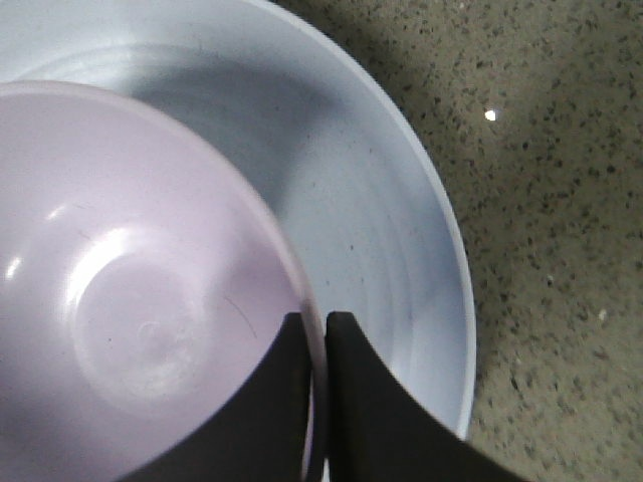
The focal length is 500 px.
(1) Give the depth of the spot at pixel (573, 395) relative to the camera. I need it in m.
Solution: Depth: 0.167 m.
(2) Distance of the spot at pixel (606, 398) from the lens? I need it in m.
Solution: 0.166 m from the camera.
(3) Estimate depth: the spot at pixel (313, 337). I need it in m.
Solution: About 0.103 m.
